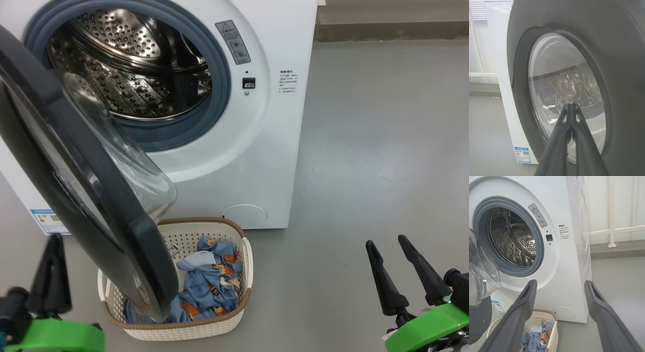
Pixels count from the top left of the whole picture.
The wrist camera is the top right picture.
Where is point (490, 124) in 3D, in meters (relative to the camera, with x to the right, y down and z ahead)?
(-0.479, 0.265, 0.960)

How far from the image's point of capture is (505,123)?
3.107 feet

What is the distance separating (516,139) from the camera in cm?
56.9

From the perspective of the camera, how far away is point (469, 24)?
3.638ft

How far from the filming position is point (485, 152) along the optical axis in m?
0.736

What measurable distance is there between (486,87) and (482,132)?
628 mm

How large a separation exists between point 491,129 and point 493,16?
78.2 cm

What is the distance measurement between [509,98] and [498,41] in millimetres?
200

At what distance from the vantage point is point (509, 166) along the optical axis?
64.2 centimetres

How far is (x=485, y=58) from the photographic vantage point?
1226 mm

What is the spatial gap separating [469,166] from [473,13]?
110.7cm

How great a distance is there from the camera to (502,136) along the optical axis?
2.737ft

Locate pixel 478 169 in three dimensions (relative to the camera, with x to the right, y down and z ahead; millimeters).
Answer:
(-382, 400, 638)

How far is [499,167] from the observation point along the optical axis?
0.646 m

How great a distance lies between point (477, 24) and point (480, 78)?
21.69 inches

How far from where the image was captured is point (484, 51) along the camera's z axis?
1193 mm

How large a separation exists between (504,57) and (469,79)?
4.191 feet

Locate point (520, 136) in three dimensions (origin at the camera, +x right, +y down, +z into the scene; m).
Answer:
(-0.156, 0.206, 0.554)
